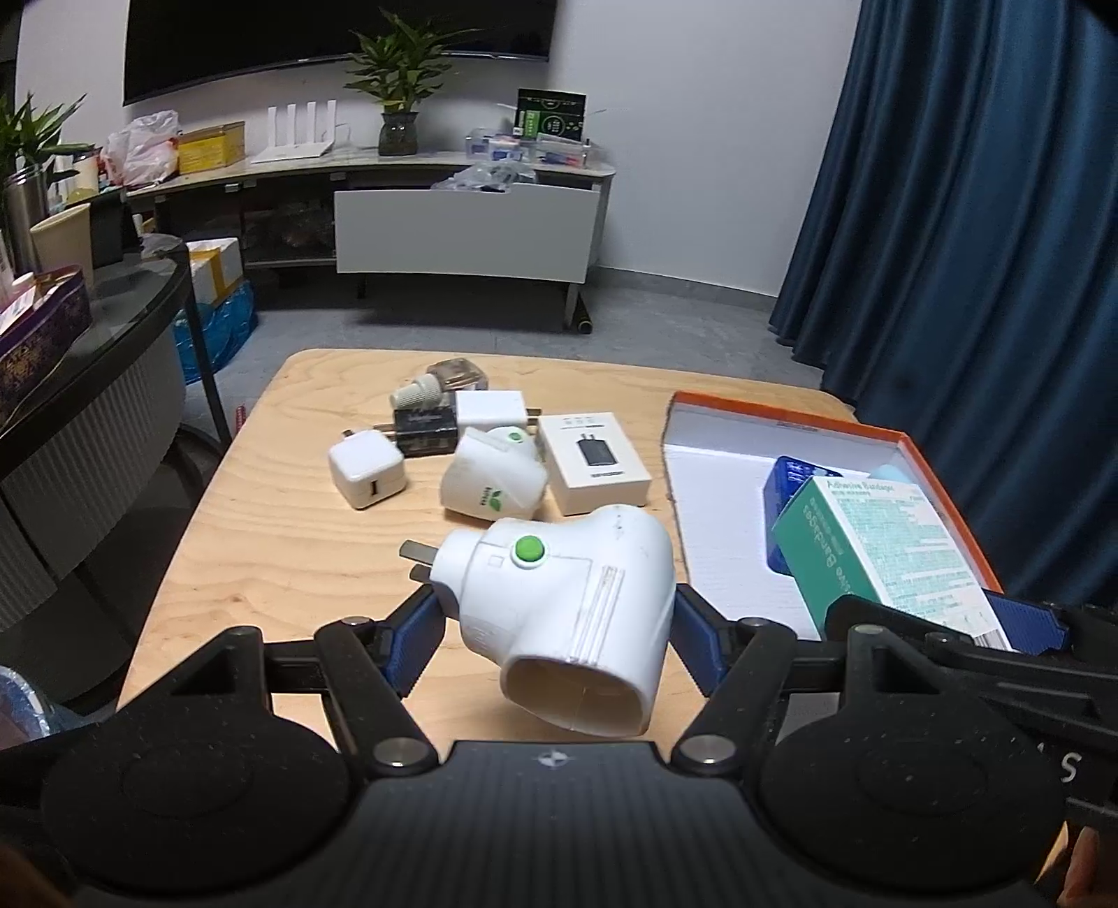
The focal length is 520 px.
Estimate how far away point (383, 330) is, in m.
1.232
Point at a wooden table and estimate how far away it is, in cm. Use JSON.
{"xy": [279, 559], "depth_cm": 26.7}
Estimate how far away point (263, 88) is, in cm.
100.9
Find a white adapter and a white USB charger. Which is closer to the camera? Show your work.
White adapter: pixel (488, 409), depth ≈ 35.7 cm
White USB charger: pixel (367, 468), depth ≈ 29.7 cm
Comparison: 29.7 < 35.7
Closer to the camera: white USB charger
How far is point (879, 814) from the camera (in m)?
0.041
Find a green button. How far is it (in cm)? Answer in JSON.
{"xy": [530, 548], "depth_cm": 12.5}
